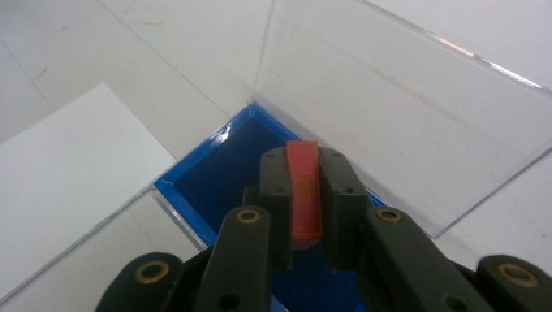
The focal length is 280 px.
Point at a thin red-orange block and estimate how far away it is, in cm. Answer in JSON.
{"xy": [301, 150], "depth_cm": 10.3}
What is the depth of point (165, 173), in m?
0.168
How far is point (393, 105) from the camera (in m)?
0.205
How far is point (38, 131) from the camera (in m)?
0.206
